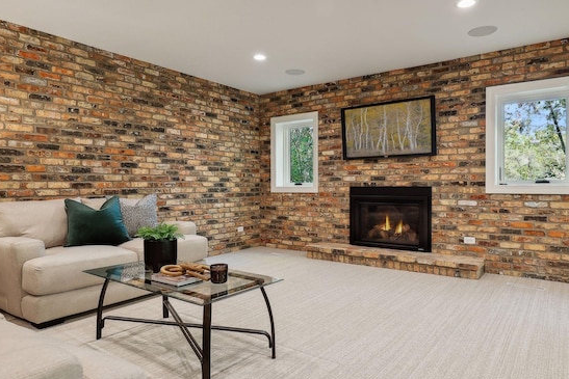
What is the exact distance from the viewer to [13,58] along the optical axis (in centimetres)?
358

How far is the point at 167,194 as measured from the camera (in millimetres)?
4919

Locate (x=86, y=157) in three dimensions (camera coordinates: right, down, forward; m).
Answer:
(-2.11, -0.35, 4.12)

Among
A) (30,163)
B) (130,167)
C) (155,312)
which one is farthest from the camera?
(130,167)

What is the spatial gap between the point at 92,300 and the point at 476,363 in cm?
272

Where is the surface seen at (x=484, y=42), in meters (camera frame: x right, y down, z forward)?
(2.10, -1.55, 3.91)

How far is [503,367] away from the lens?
2.13 meters

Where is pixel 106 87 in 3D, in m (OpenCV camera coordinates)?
(-1.98, -1.14, 4.27)

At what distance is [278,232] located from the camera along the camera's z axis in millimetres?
6133

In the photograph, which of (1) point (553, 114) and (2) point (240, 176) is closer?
(1) point (553, 114)

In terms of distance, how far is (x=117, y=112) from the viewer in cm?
437

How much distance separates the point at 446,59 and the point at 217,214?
368cm

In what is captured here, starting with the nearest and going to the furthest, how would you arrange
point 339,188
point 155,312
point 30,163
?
point 155,312, point 30,163, point 339,188

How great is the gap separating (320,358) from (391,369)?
1.32ft

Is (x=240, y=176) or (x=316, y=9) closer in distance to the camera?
(x=316, y=9)

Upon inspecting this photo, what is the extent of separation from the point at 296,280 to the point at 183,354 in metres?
1.87

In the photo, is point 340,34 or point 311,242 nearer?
point 340,34

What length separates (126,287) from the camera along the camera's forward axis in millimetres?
3237

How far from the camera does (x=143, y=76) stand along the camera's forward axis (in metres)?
4.62

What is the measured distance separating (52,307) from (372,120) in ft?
13.4

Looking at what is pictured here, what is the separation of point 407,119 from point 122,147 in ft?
11.5

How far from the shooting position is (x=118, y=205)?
3.77 m

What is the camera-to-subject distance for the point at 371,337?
2546 millimetres
